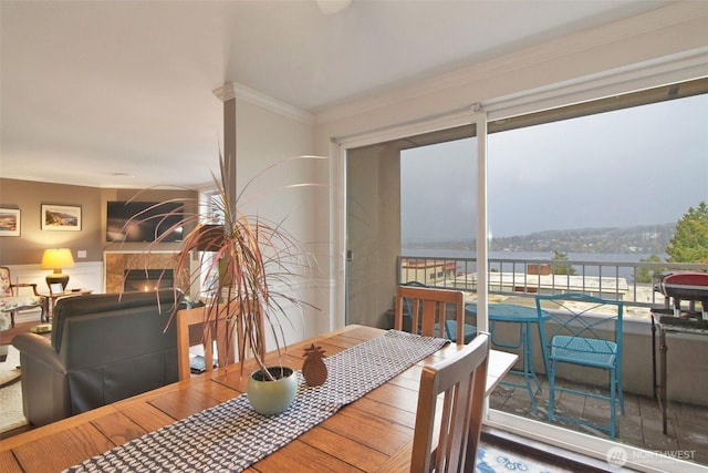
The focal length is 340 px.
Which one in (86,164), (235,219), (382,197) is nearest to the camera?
(235,219)

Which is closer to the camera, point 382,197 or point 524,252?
point 524,252

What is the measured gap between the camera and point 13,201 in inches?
225

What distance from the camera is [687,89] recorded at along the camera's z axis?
74.3 inches

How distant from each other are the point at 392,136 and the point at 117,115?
255 centimetres

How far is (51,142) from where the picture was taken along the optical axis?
3.95m

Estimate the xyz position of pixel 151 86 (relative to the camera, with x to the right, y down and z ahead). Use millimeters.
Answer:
(-1531, -1126, 2584)

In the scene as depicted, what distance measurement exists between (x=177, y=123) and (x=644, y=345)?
4235 mm

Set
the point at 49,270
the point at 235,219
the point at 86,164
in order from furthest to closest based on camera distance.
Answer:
the point at 49,270, the point at 86,164, the point at 235,219

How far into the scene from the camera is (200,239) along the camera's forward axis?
1.06 m

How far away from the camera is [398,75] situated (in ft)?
7.96

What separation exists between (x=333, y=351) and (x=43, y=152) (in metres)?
4.98

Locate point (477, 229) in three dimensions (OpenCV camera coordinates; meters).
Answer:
(0.87, -0.05, 2.41)

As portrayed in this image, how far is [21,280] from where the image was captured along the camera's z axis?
5.71 m

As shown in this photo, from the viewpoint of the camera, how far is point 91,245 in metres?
6.61

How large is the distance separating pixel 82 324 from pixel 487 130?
9.18 feet

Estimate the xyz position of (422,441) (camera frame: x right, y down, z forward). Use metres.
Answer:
(0.13, 0.38, 0.64)

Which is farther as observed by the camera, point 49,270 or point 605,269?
point 49,270

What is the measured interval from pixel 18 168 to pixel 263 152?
16.8 feet

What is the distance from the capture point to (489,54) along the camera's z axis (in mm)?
2143

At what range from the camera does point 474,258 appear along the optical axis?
246 cm

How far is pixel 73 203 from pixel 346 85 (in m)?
6.41

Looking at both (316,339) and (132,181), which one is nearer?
(316,339)
